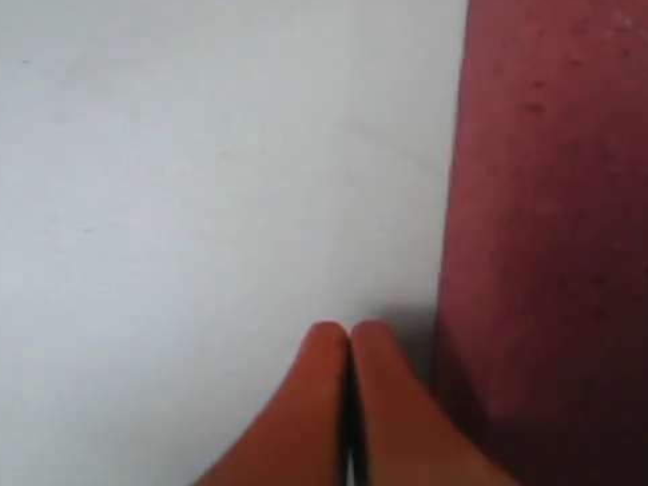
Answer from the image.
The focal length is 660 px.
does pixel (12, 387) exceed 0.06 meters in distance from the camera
Yes.

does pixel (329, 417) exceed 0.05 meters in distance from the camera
Yes.

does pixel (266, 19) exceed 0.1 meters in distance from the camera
Yes.

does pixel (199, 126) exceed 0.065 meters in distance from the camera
Yes.

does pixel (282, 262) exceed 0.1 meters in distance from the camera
Yes.

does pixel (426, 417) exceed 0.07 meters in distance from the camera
Yes.

